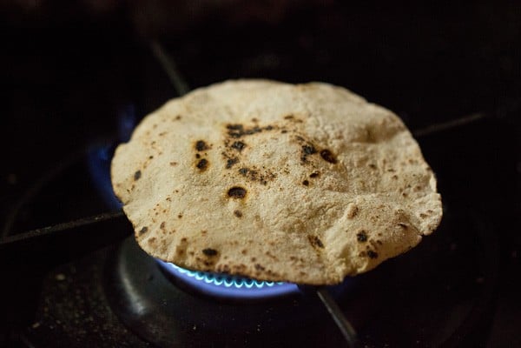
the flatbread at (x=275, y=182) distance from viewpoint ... 0.408 meters
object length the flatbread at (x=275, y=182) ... 0.175 meters
